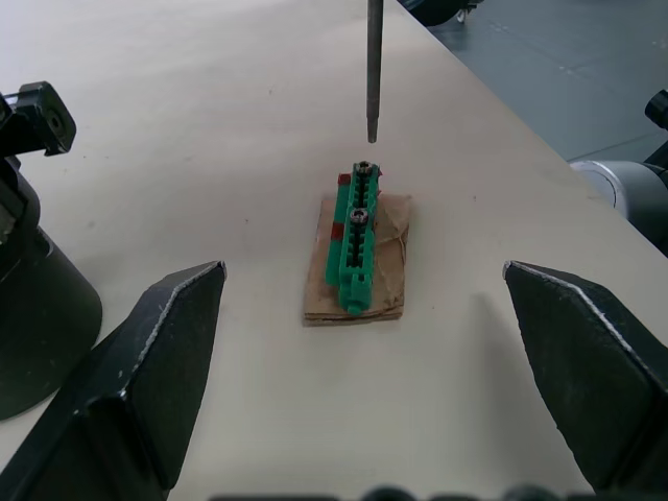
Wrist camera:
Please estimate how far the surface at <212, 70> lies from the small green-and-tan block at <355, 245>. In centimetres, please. 15.9
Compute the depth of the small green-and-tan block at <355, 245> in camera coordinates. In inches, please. 4.6
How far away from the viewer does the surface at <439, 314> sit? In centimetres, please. 11.1
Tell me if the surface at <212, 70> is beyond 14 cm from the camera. Yes
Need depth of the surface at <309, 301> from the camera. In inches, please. 4.5
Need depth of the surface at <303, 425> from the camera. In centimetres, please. 9.4
